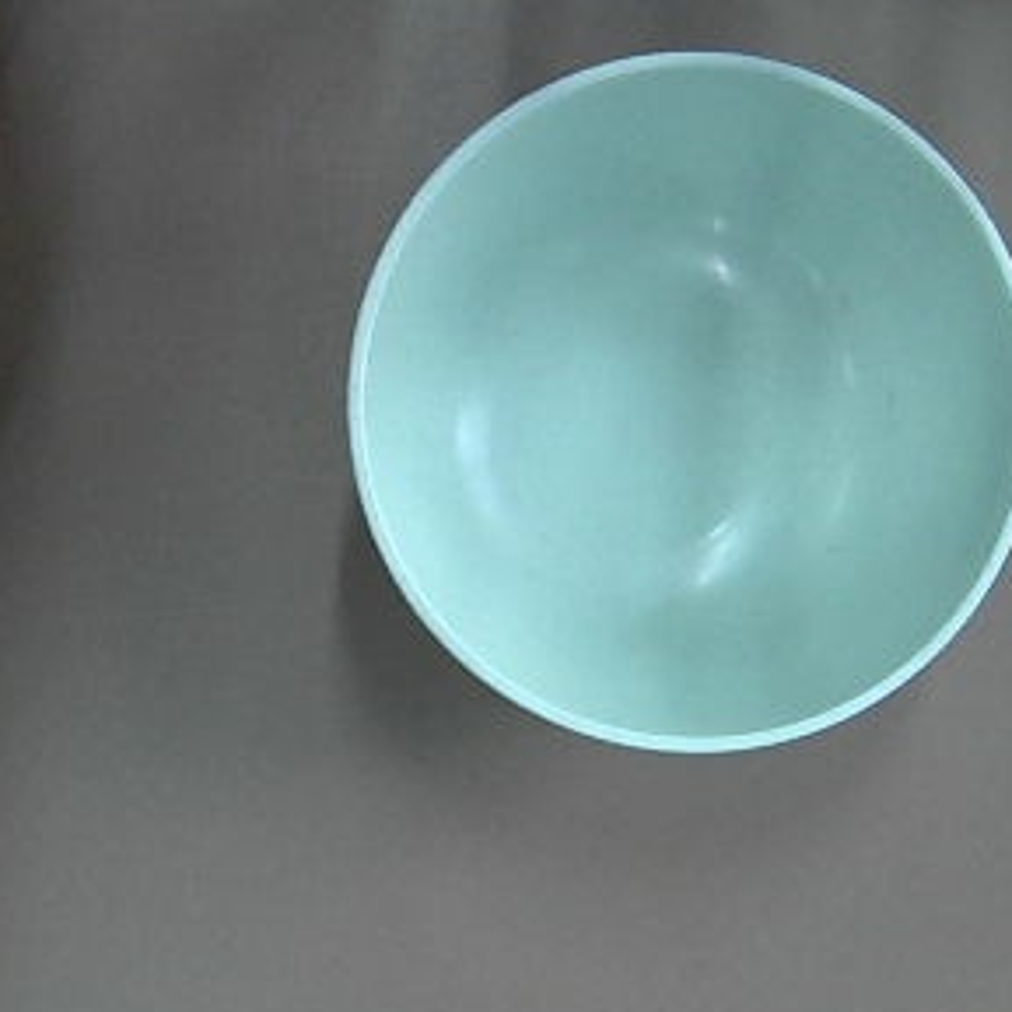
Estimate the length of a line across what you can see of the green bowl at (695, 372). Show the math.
True span ≈ 13.8 cm
Edges: (695, 54), (695, 751)
Span in the image = 751 - 54 = 697 px
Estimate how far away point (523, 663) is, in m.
0.33
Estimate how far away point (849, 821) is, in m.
0.38
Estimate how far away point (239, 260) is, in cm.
36.8
